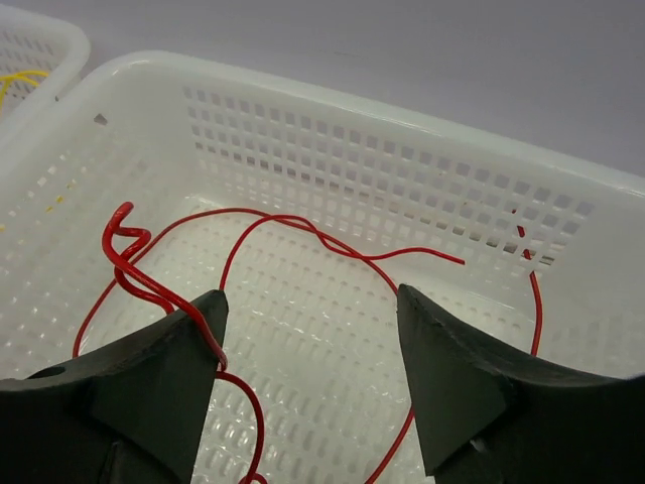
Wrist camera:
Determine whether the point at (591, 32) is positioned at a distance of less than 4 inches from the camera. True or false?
false
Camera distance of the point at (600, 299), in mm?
200
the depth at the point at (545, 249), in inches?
9.2
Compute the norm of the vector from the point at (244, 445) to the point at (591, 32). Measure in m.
0.269
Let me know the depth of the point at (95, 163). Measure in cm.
25.5
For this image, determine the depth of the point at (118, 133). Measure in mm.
259
